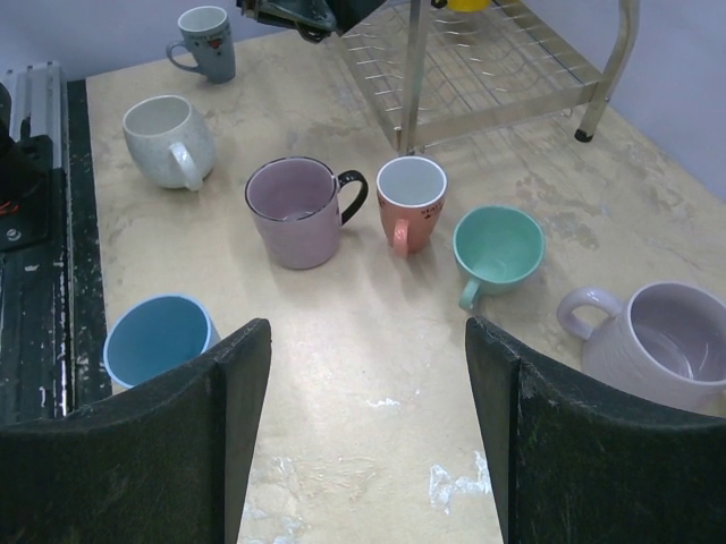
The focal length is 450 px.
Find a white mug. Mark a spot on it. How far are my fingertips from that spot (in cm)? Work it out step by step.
Where the fingertips would meet: pixel (367, 325), depth ≈ 15.0 cm
White mug: pixel (170, 141), depth ≈ 48.9 cm
Forward = object depth - fingertip depth = 48.9 - 15.0 = 33.9 cm
Right of the fingertips ≈ -22.0 cm
Down from the fingertips ≈ -16.7 cm
Straight-line distance = √(forward² + right² + down²) = √(33.9² + (-22.0)² + (-16.7)²) = 43.7 cm
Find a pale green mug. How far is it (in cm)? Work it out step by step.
Pixel: (497, 240)
Edges: (458, 261), (545, 251)
Apparent span = √((545 - 458)² + (261 - 251)²) = 88 px
True span ≈ 8.2 cm
Depth = focal length × true span / apparent span = 450 × 8.2 / 88 = 41.9 cm
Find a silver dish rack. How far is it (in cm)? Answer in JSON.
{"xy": [445, 74], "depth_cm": 68.5}
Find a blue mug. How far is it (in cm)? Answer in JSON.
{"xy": [167, 329], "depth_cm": 36.8}
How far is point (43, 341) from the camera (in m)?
0.44
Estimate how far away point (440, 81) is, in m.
0.67
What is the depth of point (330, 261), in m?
0.49
